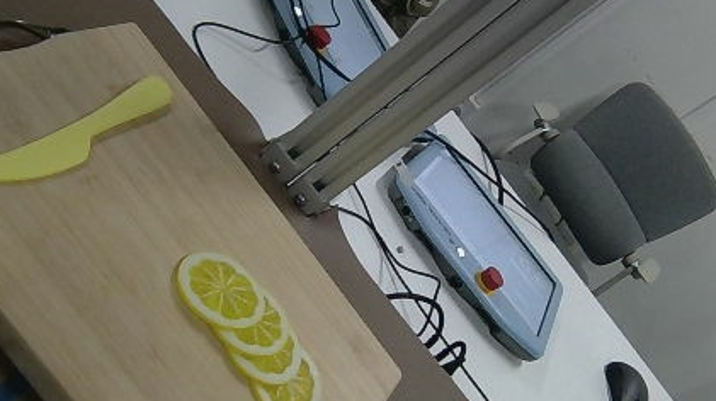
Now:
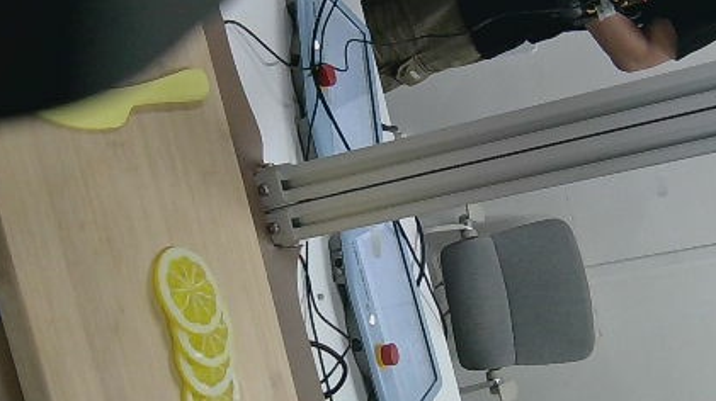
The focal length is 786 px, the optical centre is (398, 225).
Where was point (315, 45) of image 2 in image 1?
[296, 11]
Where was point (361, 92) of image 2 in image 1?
[365, 39]
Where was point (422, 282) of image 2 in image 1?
[505, 198]
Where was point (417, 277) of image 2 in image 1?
[497, 195]
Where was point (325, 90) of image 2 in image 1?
[325, 51]
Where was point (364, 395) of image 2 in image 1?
[484, 326]
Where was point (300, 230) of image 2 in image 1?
[325, 191]
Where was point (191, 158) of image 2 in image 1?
[179, 164]
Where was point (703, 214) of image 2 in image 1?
out of view
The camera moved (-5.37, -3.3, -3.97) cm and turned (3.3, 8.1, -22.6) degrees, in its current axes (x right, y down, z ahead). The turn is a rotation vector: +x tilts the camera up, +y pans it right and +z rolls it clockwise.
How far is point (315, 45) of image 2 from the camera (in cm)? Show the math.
In image 1: (296, 11)
Lens distortion: small
Corrected for the turn = (296, 11) rotated by (-3.3, -8.1, 22.6) degrees = (269, 10)
Shift in x = 269 − 315 = -46 px
Pixels from centre = 269 − 398 = -129 px
Depth = (focal length × move right − pixels from centre × move ahead) ÷ shift = (786 × (-5.37) − (-129) × (-3.97)) ÷ (-46) = (-4220.82 − 512.13) ÷ (-46) = -4732.95 ÷ (-46) = 102.9 cm
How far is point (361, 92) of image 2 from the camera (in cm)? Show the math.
In image 1: (365, 39)
Lens distortion: small
Corrected for the turn = (365, 39) rotated by (-3.3, -8.1, 22.6) degrees = (322, 64)
Shift in x = 322 − 361 = -39 px
Pixels from centre = 322 − 398 = -76 px
Depth = (focal length × move right − pixels from centre × move ahead) ÷ shift = (786 × (-5.37) − (-76) × (-3.97)) ÷ (-39) = (-4220.82 − 301.72) ÷ (-39) = -4522.54 ÷ (-39) = 116.0 cm
